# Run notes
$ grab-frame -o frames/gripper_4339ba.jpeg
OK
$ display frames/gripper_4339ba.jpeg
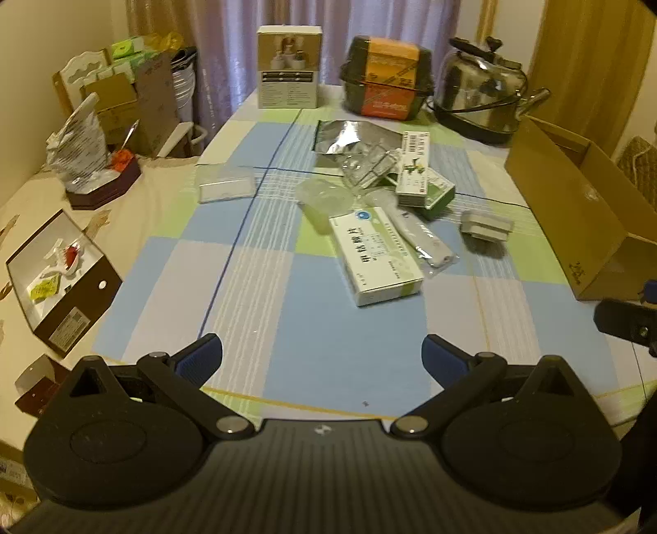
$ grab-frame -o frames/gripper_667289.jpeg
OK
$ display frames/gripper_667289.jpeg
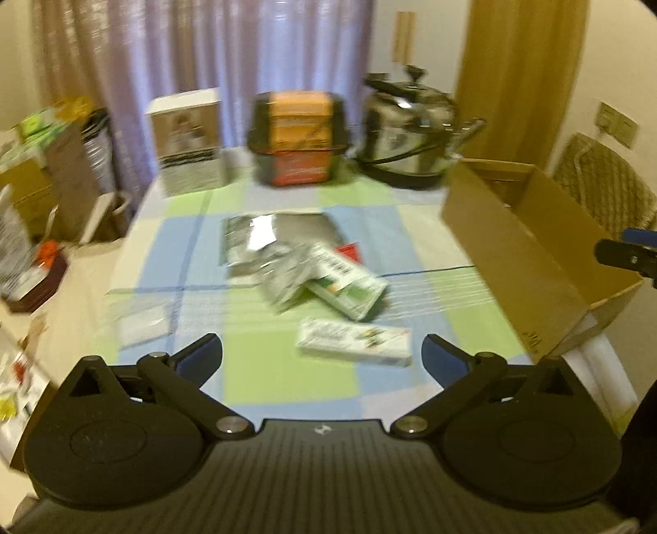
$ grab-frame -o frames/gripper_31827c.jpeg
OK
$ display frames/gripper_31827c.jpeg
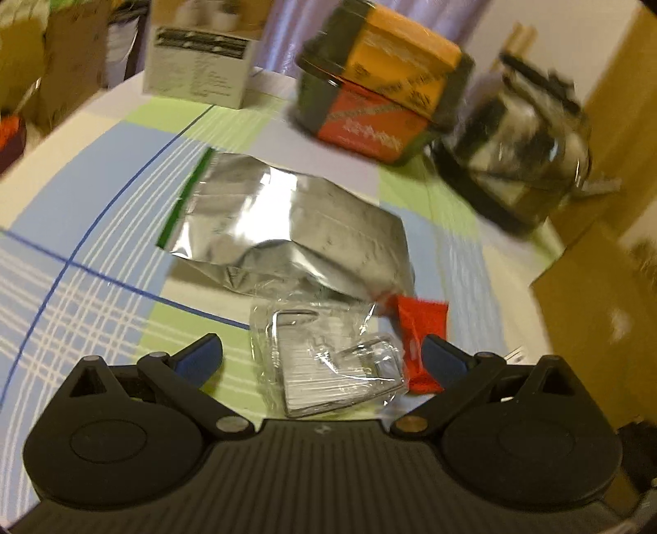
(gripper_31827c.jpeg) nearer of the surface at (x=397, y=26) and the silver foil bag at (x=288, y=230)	silver foil bag at (x=288, y=230)
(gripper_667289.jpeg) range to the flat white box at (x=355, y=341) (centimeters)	32.8
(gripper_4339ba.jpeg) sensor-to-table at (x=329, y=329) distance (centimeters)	28.6
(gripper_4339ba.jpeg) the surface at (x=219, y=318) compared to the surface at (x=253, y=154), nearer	surface at (x=219, y=318)
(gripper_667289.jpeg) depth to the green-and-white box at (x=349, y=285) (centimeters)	37.3
